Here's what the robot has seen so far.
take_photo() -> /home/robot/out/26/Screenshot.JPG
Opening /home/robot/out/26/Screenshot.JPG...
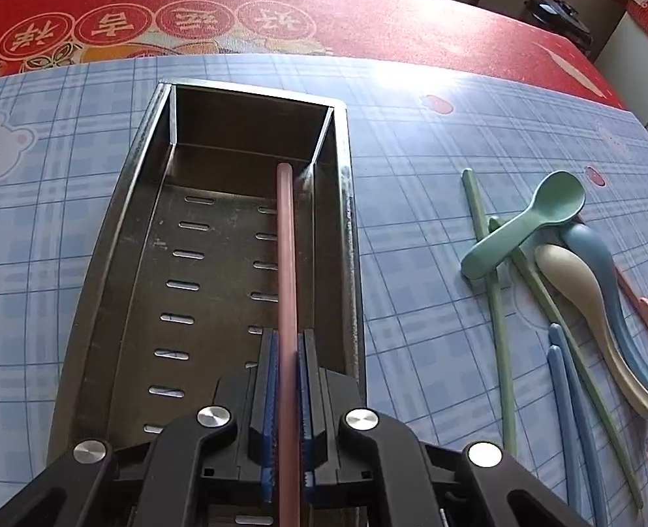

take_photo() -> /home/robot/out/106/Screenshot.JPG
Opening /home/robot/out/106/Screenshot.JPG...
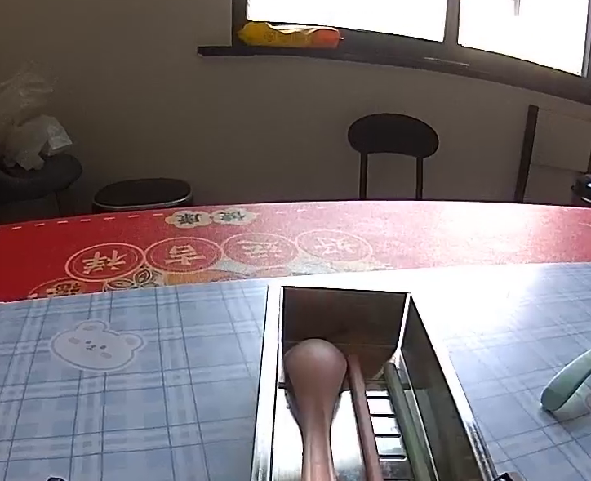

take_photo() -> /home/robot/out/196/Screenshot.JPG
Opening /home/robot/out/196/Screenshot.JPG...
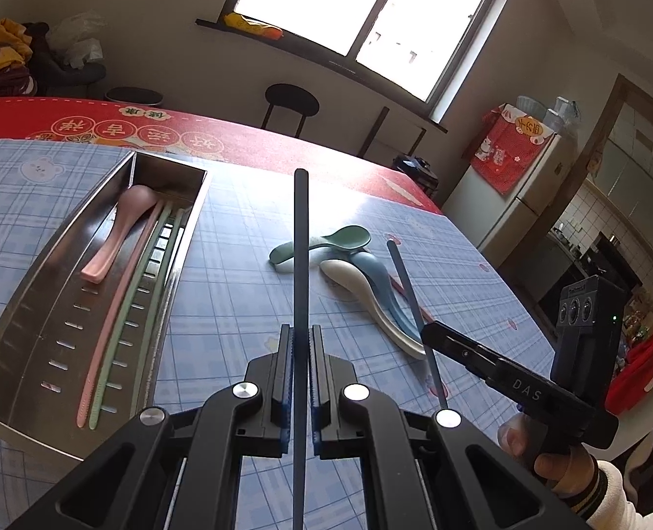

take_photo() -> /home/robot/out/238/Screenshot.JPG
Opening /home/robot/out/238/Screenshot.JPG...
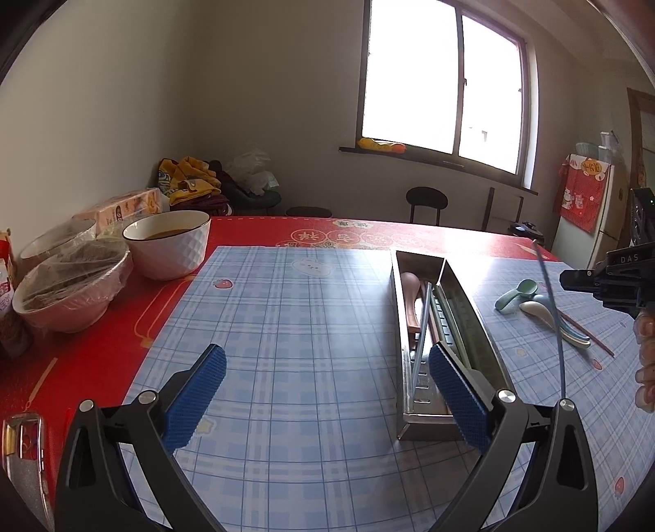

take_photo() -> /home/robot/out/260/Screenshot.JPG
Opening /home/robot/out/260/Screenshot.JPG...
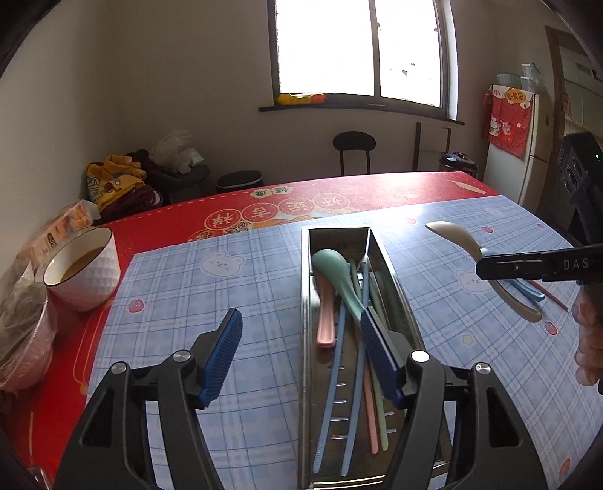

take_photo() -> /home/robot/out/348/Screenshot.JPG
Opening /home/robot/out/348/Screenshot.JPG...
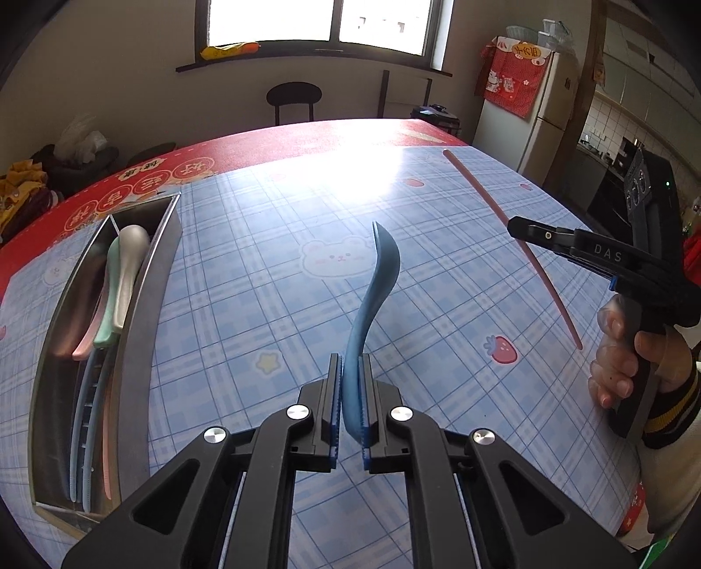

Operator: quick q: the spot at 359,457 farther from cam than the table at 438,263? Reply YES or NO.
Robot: NO
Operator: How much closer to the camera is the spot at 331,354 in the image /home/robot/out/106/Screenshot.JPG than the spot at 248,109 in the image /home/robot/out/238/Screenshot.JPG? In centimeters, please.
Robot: 76.7 cm
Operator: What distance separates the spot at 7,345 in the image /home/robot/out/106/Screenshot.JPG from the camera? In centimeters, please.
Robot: roughly 29.8 cm
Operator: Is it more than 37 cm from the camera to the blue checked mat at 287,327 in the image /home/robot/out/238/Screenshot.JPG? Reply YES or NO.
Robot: NO
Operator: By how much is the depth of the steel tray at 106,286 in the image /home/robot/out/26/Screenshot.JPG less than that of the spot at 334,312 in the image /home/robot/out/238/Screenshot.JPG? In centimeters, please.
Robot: 16.6 cm
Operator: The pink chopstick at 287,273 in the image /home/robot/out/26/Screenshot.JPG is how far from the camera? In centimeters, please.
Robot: roughly 14.8 cm
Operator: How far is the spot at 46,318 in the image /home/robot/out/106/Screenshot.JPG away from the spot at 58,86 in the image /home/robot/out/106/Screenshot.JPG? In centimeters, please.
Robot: roughly 96.5 cm
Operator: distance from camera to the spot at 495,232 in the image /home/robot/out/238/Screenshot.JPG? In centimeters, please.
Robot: roughly 148.2 cm
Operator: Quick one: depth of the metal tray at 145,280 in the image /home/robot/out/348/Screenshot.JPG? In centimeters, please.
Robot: roughly 14.0 cm
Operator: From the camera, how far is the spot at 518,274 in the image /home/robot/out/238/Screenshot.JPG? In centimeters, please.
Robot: roughly 42.5 cm
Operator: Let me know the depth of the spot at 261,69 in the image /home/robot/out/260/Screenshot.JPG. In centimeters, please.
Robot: roughly 90.2 cm
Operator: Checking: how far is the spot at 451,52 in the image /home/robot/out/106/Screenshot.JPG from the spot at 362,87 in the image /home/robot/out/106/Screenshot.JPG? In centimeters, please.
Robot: roughly 40.0 cm
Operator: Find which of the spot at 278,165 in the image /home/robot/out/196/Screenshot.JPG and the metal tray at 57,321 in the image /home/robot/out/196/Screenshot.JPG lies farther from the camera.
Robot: the spot at 278,165 in the image /home/robot/out/196/Screenshot.JPG
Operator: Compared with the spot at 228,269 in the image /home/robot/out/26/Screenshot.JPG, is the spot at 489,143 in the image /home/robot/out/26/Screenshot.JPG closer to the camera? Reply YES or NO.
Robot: NO
